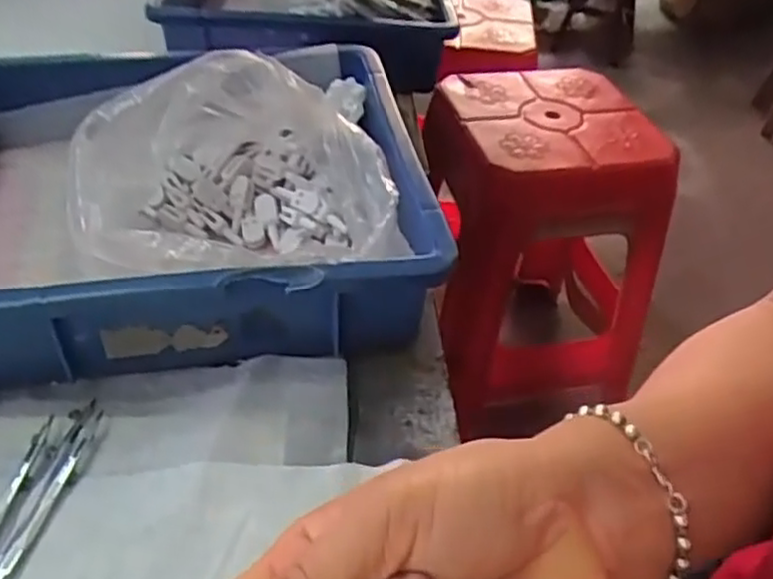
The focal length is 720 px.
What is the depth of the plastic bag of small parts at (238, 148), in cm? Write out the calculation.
Edges: (67, 202), (397, 186)
True size ≈ 21.0 cm
Size in the image = √((397 − 67)² + (202 − 186)²) = 330 px
Distance = focal length × true size ÷ size in the image = 720 × 21.0 ÷ 330 = 45.8 cm
